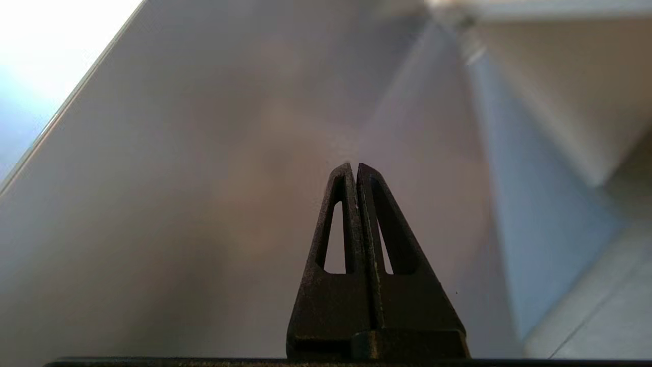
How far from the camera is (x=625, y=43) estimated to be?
2.242ft

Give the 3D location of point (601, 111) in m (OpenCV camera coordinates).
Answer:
(0.631, -0.167, 0.745)

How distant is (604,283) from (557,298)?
0.396 feet

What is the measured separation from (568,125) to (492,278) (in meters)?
0.38

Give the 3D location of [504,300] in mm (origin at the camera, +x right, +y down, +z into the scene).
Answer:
(449, 294, 824)

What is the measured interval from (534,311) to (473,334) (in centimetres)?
20.5

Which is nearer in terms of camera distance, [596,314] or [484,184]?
[484,184]

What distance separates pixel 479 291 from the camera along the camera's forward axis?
76.9cm

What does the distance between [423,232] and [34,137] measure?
0.59 meters

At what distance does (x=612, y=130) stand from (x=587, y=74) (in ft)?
0.70

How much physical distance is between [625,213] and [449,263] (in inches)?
24.26

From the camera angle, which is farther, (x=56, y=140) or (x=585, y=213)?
(x=585, y=213)

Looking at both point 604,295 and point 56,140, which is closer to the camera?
point 56,140

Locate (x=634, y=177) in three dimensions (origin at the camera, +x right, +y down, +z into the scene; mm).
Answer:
(871, -19, 920)

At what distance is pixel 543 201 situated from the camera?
71.2cm

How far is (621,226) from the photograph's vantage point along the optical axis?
2.872 ft

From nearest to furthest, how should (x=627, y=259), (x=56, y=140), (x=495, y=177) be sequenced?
(x=56, y=140)
(x=495, y=177)
(x=627, y=259)

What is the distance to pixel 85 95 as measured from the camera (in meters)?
0.38

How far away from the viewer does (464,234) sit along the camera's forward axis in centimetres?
67.0

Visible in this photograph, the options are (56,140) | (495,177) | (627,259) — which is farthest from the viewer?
(627,259)

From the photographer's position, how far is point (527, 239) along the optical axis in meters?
0.75

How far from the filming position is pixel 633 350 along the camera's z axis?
0.78 m

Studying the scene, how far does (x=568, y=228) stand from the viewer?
0.79 metres
